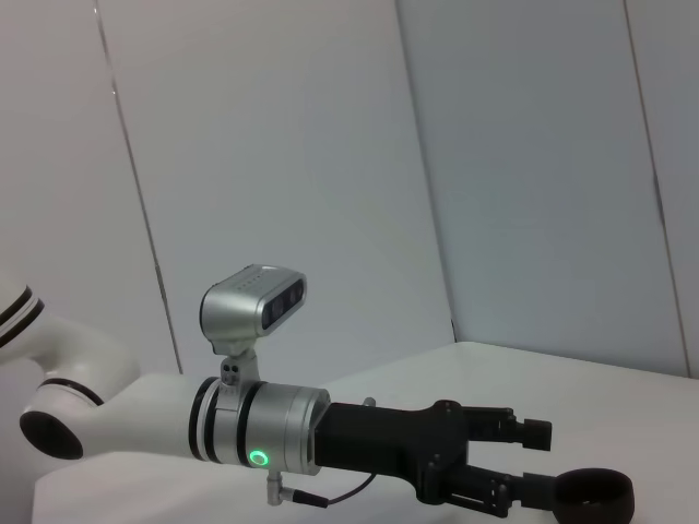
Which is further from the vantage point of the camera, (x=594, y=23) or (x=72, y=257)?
(x=72, y=257)

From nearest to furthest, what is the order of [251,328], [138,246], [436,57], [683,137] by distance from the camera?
[251,328], [683,137], [138,246], [436,57]

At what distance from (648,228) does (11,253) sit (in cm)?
68.0

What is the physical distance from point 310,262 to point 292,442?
51.1 cm

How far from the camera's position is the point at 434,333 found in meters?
0.977

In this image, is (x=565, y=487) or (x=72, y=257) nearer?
(x=565, y=487)

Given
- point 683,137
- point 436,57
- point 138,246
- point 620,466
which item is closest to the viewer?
point 620,466

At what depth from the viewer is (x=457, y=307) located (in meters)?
0.979

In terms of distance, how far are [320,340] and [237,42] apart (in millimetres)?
404

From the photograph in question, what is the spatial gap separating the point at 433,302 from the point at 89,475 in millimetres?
505

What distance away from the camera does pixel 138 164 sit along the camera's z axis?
0.801 meters

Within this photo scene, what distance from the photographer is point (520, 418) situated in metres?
0.636

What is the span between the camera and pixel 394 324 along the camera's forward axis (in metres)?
0.951

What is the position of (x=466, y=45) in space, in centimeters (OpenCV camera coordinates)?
(13.7, -27.1, 82.7)

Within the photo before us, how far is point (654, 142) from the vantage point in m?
0.632

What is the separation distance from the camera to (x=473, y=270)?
924mm

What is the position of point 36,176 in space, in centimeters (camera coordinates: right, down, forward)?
(-36.2, -9.9, 75.5)

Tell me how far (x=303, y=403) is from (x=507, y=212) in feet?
1.655

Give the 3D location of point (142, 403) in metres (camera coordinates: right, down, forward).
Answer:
(-0.136, 0.089, 0.423)

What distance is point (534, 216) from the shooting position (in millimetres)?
794

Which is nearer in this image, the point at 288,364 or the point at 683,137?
the point at 683,137

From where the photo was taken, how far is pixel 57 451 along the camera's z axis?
0.442m

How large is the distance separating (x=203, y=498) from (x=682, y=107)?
0.552m
